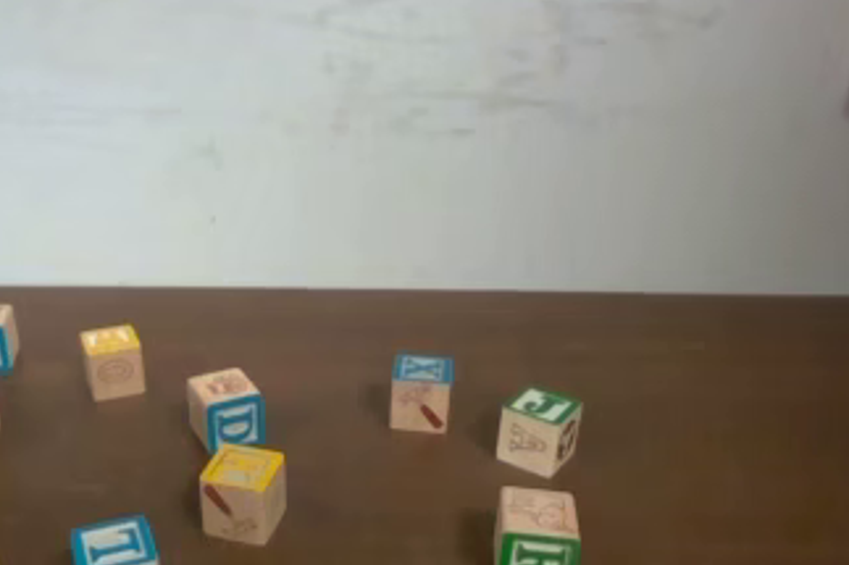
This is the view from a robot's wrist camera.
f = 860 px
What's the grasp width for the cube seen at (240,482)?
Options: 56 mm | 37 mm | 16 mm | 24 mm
37 mm
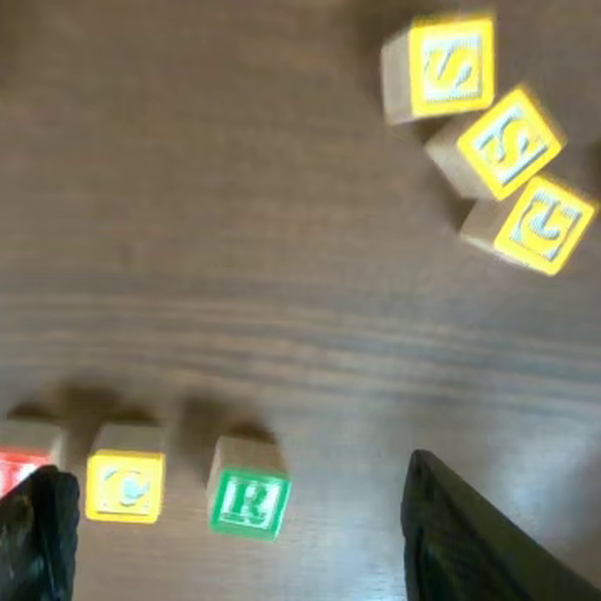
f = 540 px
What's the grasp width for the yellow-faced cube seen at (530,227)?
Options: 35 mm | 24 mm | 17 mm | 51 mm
35 mm
